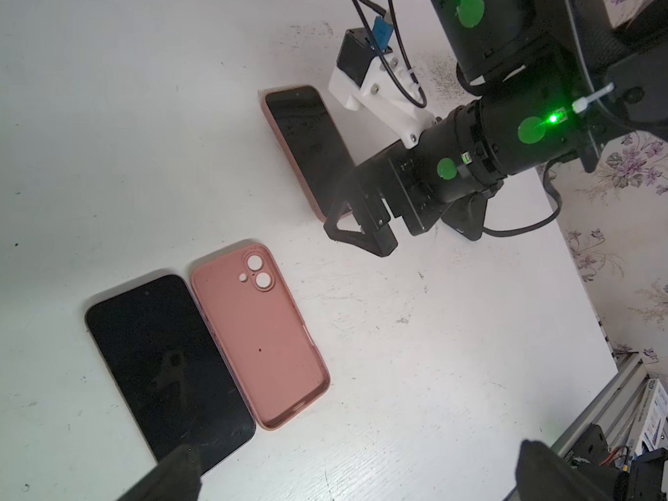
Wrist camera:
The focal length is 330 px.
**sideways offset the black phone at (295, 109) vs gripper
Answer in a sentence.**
The lateral shift required before the jaws line up with the black phone at (295, 109) is 76 millimeters to the left.

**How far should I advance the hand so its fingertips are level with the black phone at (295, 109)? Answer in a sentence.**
The fingertips would draw level with the black phone at (295, 109) after a forward move of 351 millimeters.

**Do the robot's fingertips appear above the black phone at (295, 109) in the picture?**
No.

